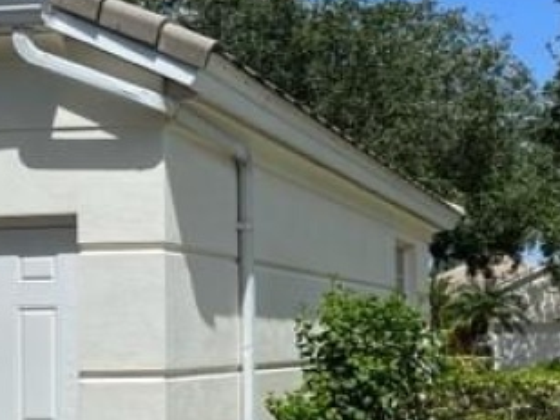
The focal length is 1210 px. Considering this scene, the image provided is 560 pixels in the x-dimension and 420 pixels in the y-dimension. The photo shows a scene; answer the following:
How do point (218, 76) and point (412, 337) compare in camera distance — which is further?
point (412, 337)

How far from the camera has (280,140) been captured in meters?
9.02

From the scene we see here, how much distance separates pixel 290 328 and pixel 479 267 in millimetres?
24903

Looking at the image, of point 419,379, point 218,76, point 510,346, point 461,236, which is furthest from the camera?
point 510,346

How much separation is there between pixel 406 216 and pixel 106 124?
295 inches

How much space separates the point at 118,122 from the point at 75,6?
690 mm

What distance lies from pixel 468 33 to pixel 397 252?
1593 centimetres

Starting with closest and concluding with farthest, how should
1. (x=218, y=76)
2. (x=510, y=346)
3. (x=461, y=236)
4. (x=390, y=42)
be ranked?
(x=218, y=76) → (x=390, y=42) → (x=461, y=236) → (x=510, y=346)

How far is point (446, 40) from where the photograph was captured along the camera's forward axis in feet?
93.3

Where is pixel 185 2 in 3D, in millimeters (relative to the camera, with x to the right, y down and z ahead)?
(-1885, -4263, 25947)

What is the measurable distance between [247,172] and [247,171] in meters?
0.01

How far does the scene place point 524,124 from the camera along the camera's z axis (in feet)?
101

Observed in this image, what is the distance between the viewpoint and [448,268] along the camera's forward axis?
37.6 m

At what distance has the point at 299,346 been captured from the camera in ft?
29.8

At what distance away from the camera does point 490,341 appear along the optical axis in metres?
35.6

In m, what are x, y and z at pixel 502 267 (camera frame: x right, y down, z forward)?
(7.28, 1.84, 39.05)

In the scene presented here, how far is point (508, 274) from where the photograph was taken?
38.6 metres

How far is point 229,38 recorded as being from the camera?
24.1 meters

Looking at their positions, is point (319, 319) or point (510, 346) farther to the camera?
point (510, 346)

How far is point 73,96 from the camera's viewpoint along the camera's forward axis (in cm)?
751

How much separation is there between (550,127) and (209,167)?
57.1ft

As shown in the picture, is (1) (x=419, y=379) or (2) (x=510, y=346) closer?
(1) (x=419, y=379)

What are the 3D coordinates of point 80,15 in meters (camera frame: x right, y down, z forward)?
(-1.12, -1.11, 7.27)
